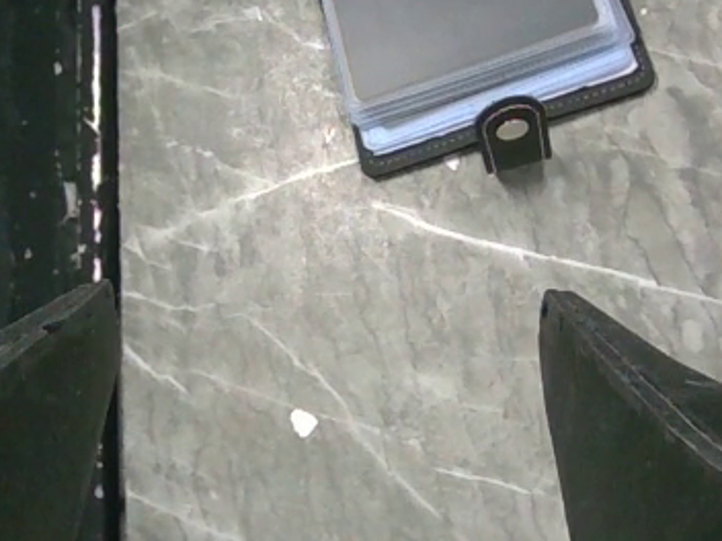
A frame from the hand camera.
(1) I want to know how far the surface at (378, 425) is from the surface at (550, 382).
Solution: Estimated: 17.3cm.
(2) Compute the norm of the vector from the surface at (329, 271) to the surface at (95, 359).
Solution: Best guess: 18.5cm.
(3) Please report the distance between the lens and the surface at (122, 466).
Solution: I'd estimate 34.4cm.
(4) Depth estimate for the surface at (329, 271), please.
Solution: Its depth is about 32.1cm.
(5) Okay, how far behind the surface at (550, 382) does the surface at (470, 492) sit?
Solution: Looks like 15.6cm.
(6) How far is the surface at (122, 466) located from the surface at (277, 539)?
Solution: The distance is about 7.0cm.
(7) depth from camera for the surface at (378, 425)
Solution: I'd estimate 31.1cm.
